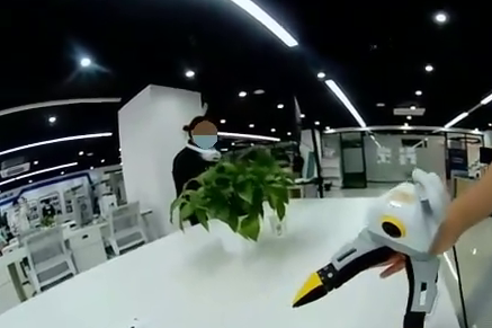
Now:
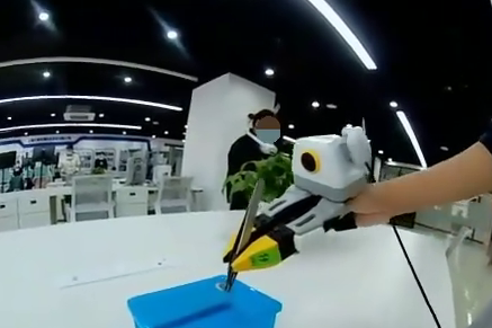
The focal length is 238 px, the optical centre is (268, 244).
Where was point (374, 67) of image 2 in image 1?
[295, 43]
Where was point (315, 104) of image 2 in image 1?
[242, 93]
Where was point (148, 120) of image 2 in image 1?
[81, 153]
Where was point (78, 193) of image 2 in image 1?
[33, 252]
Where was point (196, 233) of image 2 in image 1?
[158, 271]
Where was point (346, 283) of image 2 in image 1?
hidden
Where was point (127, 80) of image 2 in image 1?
[52, 120]
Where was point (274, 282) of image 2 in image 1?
[255, 311]
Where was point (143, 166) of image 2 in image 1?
[88, 203]
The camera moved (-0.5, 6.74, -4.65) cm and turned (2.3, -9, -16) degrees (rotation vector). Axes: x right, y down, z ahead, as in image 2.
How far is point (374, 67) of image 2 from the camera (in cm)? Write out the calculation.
Same point in image 1: (295, 43)
Lens distortion: too large to triangulate
Depth by eye ≈ 197.5 cm
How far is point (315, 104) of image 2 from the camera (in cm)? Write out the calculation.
Same point in image 1: (242, 93)
Lens distortion: too large to triangulate
Depth by eye ≈ 383.6 cm
